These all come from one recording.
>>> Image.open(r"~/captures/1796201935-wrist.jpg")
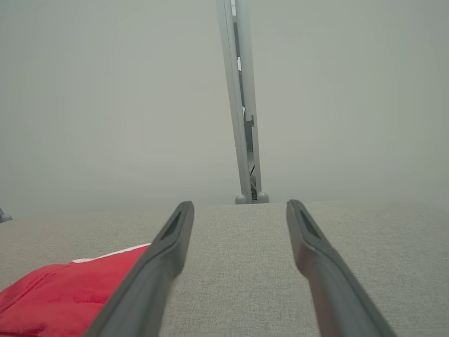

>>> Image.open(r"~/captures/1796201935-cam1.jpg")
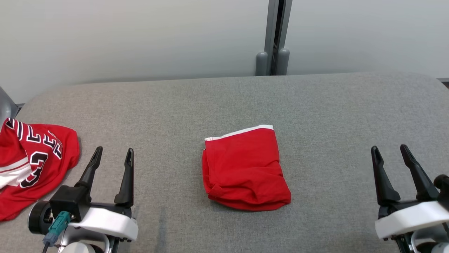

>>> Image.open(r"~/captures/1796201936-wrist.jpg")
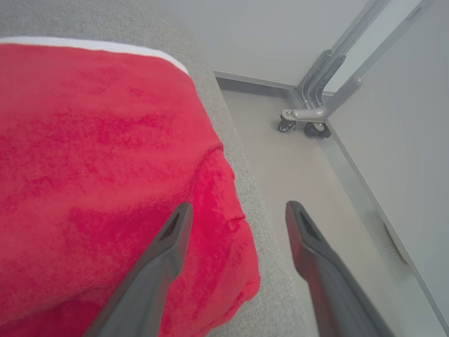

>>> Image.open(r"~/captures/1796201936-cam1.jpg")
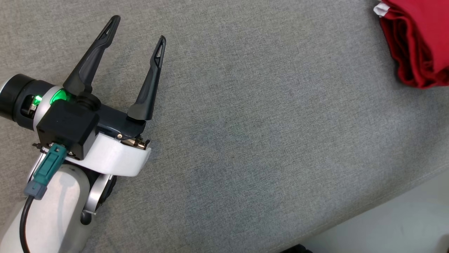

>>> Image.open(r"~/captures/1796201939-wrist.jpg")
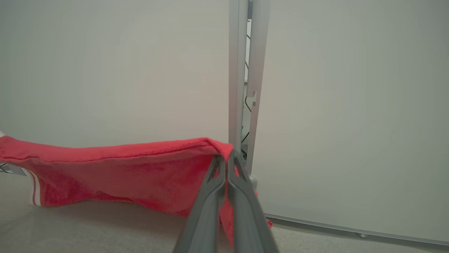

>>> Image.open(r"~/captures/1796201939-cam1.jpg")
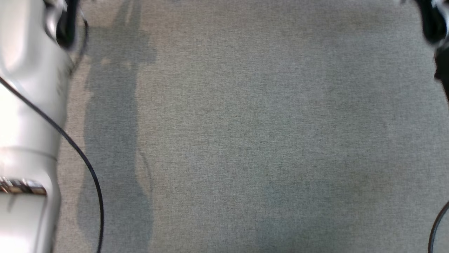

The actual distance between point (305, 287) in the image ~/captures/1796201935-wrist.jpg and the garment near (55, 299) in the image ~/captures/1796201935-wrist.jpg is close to 28.0 cm.
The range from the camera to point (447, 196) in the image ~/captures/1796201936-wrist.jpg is 48.0 cm.
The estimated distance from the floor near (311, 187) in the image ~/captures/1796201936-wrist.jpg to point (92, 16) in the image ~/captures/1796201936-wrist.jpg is 65.4 cm.
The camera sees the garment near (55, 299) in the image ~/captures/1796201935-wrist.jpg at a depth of 23.9 cm.
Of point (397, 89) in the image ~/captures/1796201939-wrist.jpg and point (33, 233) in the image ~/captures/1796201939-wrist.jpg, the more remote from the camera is point (397, 89) in the image ~/captures/1796201939-wrist.jpg.
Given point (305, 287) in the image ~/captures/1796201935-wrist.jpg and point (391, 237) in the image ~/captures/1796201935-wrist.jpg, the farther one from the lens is point (391, 237) in the image ~/captures/1796201935-wrist.jpg.
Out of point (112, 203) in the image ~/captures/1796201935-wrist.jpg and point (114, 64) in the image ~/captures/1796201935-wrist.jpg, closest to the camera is point (114, 64) in the image ~/captures/1796201935-wrist.jpg.
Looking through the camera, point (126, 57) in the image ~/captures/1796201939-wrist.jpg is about 42.3 cm away.
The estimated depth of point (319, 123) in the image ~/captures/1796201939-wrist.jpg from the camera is 36.7 cm.
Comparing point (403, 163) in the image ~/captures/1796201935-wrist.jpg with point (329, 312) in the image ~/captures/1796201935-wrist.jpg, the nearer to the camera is point (329, 312) in the image ~/captures/1796201935-wrist.jpg.
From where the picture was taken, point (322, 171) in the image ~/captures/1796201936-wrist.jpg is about 77.3 cm away.
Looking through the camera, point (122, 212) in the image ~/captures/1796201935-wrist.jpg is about 54.8 cm away.
